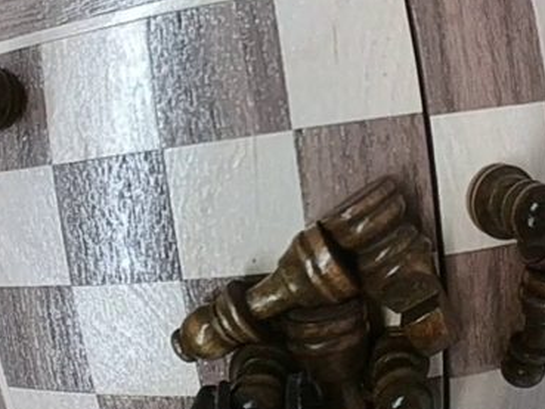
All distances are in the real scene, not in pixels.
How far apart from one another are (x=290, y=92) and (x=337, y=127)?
1.3 centimetres

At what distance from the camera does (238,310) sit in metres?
0.100

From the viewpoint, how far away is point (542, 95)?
101 mm

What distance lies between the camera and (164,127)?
0.111 m

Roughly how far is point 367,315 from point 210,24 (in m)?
0.071

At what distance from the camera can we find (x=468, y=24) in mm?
100

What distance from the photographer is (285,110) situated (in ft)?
0.353

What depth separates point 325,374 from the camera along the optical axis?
0.324 feet

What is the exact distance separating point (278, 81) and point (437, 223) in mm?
47

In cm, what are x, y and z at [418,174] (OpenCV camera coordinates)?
(3.1, -0.6, 10.6)

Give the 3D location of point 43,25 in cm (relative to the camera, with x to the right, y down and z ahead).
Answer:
(-5.7, -4.3, 11.1)

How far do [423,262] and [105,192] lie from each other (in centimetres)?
7.2

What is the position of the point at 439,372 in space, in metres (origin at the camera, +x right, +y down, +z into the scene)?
(0.039, 0.040, 0.112)

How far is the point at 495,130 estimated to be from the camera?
0.103 meters

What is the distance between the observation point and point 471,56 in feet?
0.332

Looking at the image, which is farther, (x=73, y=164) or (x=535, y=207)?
(x=73, y=164)

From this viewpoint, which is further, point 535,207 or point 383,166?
point 383,166

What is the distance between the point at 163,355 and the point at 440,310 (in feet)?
0.217

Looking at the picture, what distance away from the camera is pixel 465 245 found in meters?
0.107

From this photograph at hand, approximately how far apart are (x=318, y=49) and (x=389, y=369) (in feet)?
0.223
